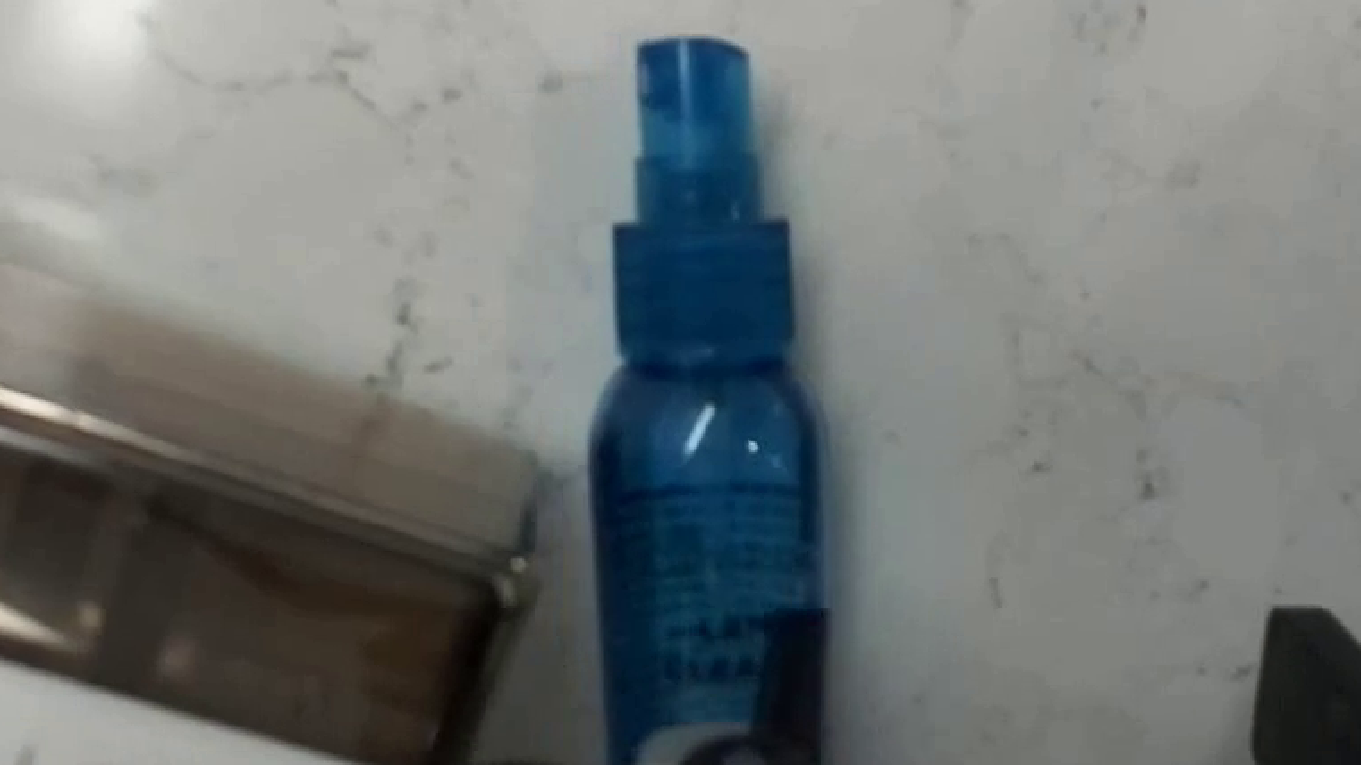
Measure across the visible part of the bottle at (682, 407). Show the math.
Real span ~ 2.7 cm
Edge pixels: (598, 412), (807, 400)
Span in pixels = sqrt((807 - 598)**2 + (412 - 400)**2) = 209 px
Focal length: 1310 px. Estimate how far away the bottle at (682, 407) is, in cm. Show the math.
Depth = focal length * real span / span in pixels = 1310 * 2.7 / 209 = 16.9 cm
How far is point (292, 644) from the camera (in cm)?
11.7
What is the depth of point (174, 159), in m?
0.170
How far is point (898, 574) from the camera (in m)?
0.201
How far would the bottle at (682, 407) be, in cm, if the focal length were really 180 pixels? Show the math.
Depth = focal length * real span / span in pixels = 180 * 2.7 / 209 = 2.3 cm
